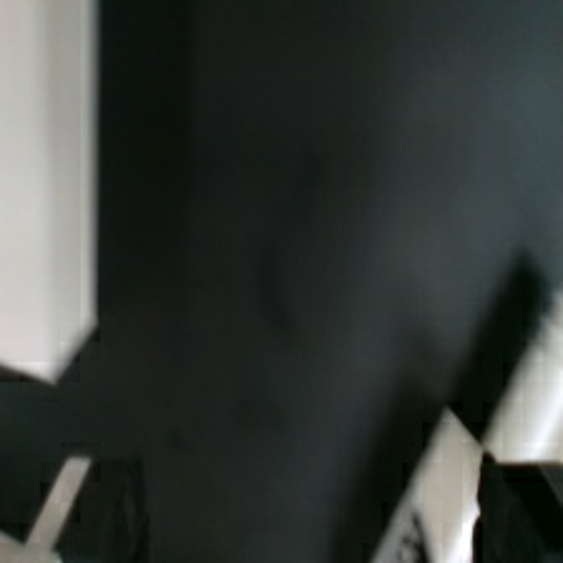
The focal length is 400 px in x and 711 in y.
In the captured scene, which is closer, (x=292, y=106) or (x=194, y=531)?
(x=292, y=106)

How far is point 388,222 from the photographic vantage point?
0.149 m

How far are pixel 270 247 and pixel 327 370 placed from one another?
3.7 centimetres

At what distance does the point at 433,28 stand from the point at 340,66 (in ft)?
0.106

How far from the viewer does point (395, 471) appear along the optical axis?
0.166m

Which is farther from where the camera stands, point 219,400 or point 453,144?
point 219,400

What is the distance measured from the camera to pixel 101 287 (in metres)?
0.157

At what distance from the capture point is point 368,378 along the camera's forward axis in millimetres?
160

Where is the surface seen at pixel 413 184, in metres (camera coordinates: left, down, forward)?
(-0.047, -0.019, 0.146)

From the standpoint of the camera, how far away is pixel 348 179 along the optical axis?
0.147m

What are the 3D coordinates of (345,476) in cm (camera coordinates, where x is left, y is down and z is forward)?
(-2.5, 4.7, 16.8)

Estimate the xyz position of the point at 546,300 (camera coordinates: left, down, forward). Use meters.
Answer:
(-0.099, 0.005, 0.152)

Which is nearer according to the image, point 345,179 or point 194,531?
point 345,179

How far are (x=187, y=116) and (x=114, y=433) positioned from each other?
3.23 inches

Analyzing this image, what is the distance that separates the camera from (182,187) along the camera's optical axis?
5.89 inches

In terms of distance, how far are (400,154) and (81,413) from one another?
0.141 meters

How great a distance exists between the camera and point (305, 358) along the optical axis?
0.160 metres

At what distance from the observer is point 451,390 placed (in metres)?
0.159

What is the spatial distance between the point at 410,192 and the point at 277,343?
6.0cm

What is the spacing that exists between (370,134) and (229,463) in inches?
3.74

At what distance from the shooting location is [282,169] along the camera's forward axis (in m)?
0.147
